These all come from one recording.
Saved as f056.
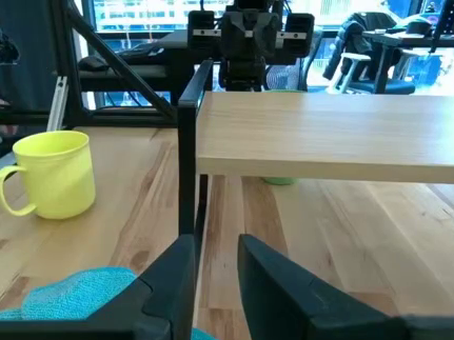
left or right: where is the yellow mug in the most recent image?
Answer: Left
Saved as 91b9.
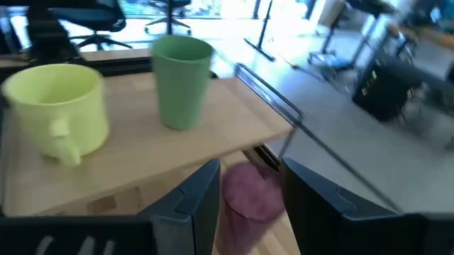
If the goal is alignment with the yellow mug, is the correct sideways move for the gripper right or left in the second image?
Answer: Left
